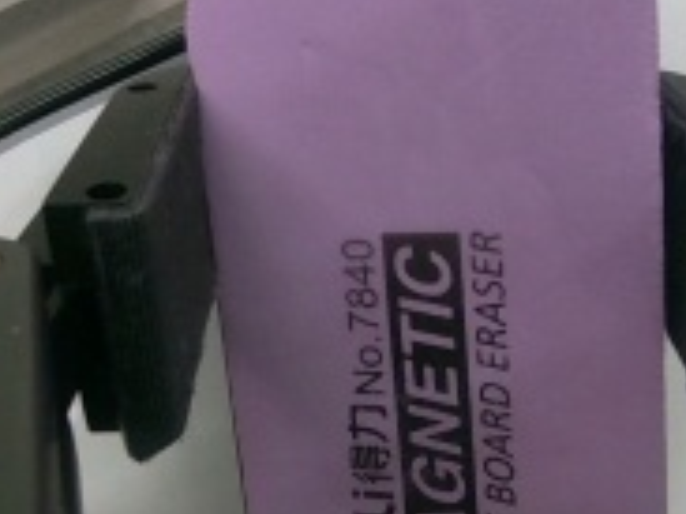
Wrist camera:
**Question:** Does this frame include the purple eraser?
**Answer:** yes

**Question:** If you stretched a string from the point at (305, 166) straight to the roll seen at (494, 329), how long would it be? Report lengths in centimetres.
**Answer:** No roll in view, so I can't say.

